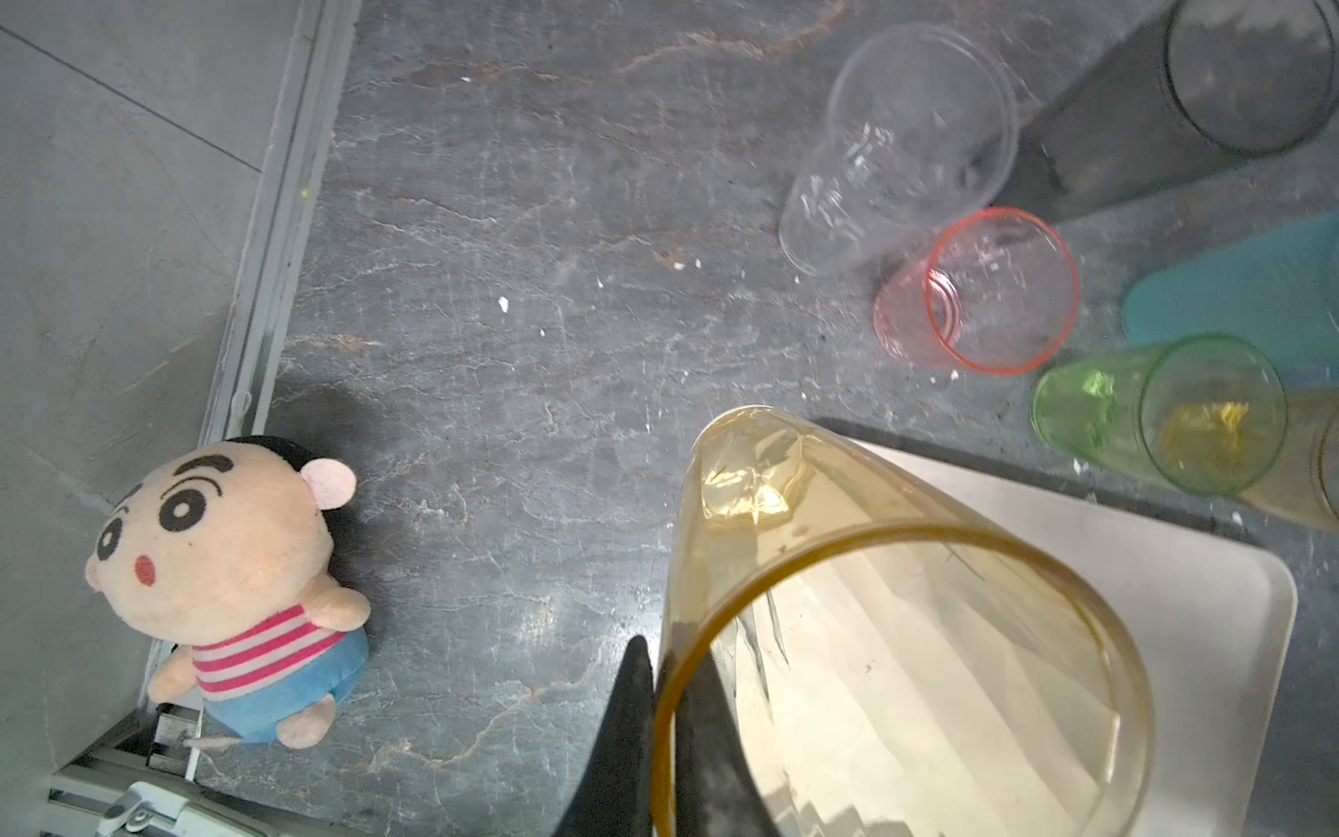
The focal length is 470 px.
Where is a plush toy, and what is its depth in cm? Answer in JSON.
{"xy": [206, 565], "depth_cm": 25.2}
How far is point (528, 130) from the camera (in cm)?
33.6
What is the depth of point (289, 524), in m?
0.273
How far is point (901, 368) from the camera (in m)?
0.341
